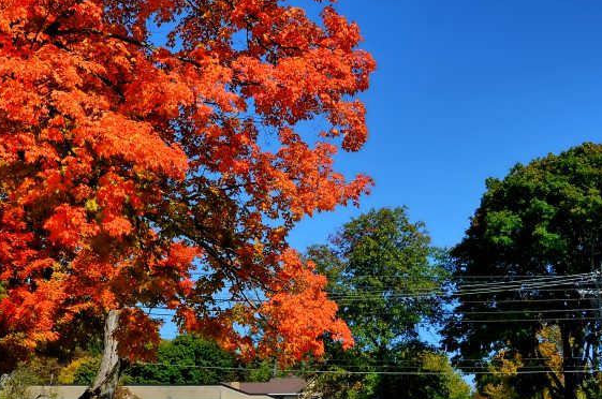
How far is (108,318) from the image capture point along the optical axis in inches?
906

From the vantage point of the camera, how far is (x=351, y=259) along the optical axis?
171 feet

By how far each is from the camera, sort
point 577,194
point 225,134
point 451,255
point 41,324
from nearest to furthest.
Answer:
point 225,134 < point 41,324 < point 577,194 < point 451,255

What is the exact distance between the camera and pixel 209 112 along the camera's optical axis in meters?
11.0

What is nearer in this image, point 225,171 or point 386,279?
point 225,171

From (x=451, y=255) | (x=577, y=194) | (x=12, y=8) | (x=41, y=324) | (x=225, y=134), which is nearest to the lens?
(x=12, y=8)

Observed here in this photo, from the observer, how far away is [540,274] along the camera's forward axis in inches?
1671

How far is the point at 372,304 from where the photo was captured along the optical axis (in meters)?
49.3

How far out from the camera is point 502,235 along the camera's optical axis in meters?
42.0

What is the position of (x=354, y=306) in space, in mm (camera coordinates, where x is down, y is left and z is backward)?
(6903, -3499, -49641)

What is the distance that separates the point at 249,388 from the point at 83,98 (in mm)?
72031

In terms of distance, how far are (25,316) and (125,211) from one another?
8747mm

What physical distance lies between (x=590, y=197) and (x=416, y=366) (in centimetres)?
1577

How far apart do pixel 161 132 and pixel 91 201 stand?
6.62ft

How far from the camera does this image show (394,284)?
49.9 metres

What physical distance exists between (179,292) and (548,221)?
3199 cm

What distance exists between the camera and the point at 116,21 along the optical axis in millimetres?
13161

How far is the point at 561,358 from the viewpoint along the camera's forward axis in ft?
141

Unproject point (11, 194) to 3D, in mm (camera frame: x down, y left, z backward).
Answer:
(-78, 4282, -11498)

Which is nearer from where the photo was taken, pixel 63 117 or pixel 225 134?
pixel 63 117

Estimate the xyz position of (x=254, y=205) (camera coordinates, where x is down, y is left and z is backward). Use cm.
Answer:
(10, 77, -1292)

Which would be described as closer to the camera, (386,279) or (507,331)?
(507,331)

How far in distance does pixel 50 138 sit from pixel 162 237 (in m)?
2.99
